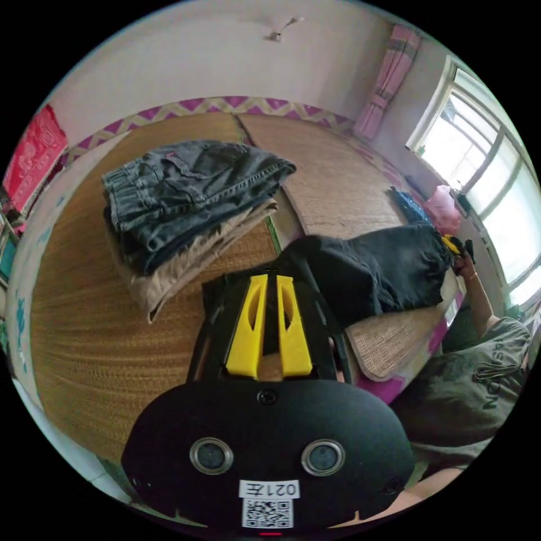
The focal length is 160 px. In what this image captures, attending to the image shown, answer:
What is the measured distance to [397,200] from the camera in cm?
71.2

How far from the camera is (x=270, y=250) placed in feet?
1.24

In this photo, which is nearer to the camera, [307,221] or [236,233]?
[236,233]

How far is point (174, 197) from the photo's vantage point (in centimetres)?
20.4

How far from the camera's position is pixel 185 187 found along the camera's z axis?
0.741ft

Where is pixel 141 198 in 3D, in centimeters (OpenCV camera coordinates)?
(-20.9, -12.2, 18.1)

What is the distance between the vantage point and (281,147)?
724 millimetres

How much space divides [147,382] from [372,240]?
730mm

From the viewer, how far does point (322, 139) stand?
0.99 meters

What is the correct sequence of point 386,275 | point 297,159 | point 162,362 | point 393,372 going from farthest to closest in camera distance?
point 297,159
point 386,275
point 393,372
point 162,362

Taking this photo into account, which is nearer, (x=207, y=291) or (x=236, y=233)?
(x=207, y=291)

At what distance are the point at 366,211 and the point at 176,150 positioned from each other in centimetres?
72.0

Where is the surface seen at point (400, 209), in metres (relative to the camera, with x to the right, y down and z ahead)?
(0.734, -0.380, 0.696)

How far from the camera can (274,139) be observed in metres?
0.78

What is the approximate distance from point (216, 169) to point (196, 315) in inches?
12.23

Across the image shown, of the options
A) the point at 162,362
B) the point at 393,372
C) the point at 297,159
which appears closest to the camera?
the point at 162,362

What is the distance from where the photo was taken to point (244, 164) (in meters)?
0.30

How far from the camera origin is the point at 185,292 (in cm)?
29.7

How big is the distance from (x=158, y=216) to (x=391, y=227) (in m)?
0.78

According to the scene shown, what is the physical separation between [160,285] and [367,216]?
28.40 inches

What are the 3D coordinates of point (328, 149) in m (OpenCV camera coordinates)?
(0.394, -0.906, 0.890)

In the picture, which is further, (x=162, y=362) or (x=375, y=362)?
(x=375, y=362)

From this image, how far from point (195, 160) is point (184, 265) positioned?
27.4 cm
